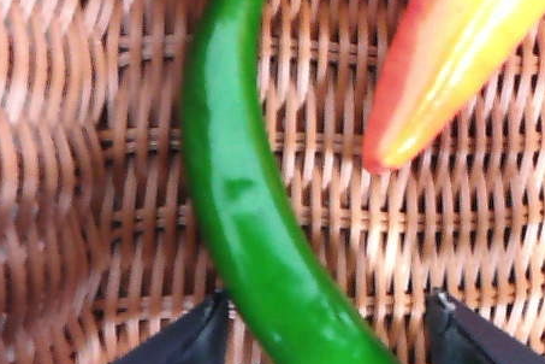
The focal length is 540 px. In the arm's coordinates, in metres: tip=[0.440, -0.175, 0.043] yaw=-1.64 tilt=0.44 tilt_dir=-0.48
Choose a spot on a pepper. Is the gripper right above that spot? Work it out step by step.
Pepper: pixel (266, 257)
Where the gripper would land: (318, 298)
Offset right in the picture ~ -0.016 m
Offset up in the picture ~ 0.014 m
Picture right, in the arm's axes = (cos(yaw), sin(yaw)) = (cos(-1.64), sin(-1.64)) = (-0.069, -0.998)
Picture up, in the arm's axes = (-sin(yaw), cos(yaw)) = (0.998, -0.069)
Move = offset right * picture right + offset up * picture up = -0.016 * (-0.069, -0.998) + 0.014 * (0.998, -0.069) = (0.015, 0.015) m
New position = tip + move = (0.440, -0.175) + (0.015, 0.015) = (0.455, -0.160) m
Length of the move = sqrt(0.015**2 + 0.015**2) = 0.021 m
Lined up (within 0.02 m)? 0.021 >= 0.02, so no
